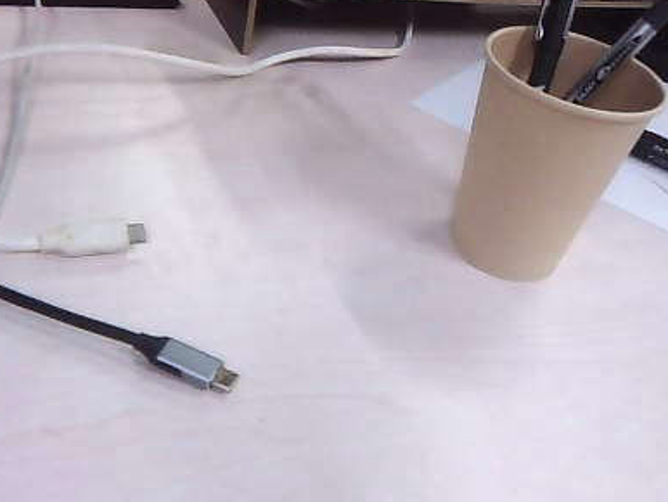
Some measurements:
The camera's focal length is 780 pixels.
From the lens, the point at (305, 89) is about 45.2 centimetres away.
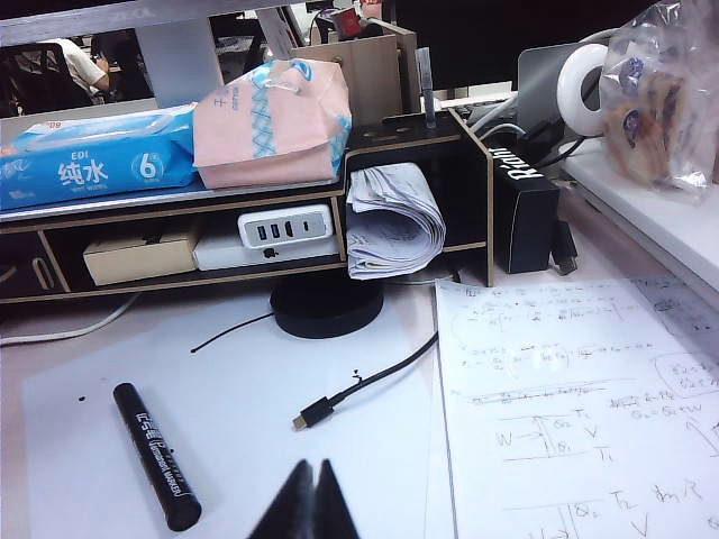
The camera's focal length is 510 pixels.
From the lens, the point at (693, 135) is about 41.4 centimetres away.
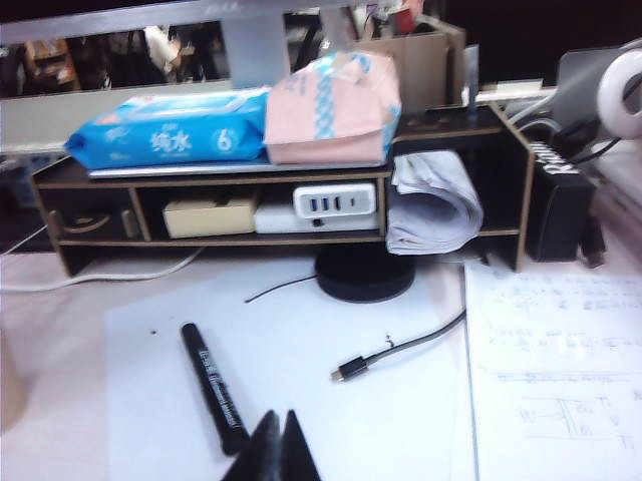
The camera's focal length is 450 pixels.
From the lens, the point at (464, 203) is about 38.4 centimetres away.
